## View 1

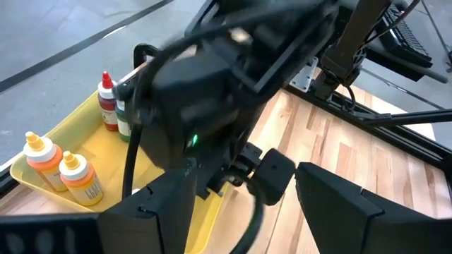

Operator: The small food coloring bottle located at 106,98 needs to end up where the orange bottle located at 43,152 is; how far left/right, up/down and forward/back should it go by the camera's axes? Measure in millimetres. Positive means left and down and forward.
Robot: 31, 74, -79
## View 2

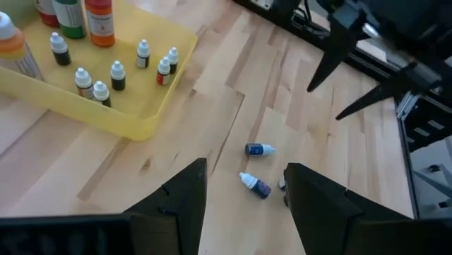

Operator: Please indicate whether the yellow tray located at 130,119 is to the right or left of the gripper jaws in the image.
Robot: left
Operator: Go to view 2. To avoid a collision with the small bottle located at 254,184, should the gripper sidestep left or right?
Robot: left
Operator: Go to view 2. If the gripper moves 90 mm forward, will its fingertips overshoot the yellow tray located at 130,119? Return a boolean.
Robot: false
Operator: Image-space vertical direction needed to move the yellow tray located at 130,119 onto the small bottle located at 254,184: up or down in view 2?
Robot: down
